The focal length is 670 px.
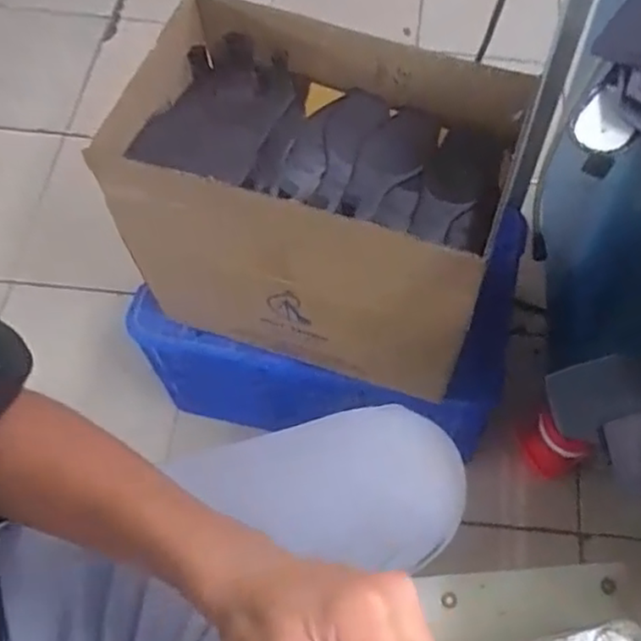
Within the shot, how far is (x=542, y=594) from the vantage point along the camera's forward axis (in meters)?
0.50

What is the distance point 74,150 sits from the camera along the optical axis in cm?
169.7

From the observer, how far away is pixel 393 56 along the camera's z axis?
83.0 centimetres

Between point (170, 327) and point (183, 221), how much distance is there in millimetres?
307

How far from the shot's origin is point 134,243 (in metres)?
0.89

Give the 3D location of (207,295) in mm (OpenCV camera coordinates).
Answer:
(-153, -33, 948)

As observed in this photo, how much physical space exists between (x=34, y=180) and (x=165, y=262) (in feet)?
3.23

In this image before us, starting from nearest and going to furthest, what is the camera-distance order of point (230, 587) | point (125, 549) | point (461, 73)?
point (230, 587)
point (125, 549)
point (461, 73)

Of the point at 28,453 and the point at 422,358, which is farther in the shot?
the point at 422,358

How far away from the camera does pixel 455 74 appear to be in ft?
2.71

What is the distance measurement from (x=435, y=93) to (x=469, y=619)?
24.85 inches

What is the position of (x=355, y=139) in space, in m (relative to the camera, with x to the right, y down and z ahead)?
(0.046, -0.231, 0.870)

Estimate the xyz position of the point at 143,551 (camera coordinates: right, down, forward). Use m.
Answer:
(-0.088, 0.117, 0.347)

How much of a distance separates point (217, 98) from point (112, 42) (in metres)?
1.09

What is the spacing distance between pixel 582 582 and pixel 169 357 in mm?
756

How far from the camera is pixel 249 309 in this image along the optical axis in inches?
36.75

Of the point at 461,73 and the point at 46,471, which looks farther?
the point at 461,73

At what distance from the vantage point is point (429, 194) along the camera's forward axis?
833 millimetres

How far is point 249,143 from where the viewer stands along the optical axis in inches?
32.44

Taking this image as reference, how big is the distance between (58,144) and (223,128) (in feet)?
3.30

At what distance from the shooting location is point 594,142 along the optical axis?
46.4 cm

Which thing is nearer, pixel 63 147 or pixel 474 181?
pixel 474 181

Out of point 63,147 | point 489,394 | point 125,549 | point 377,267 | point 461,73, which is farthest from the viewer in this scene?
point 63,147
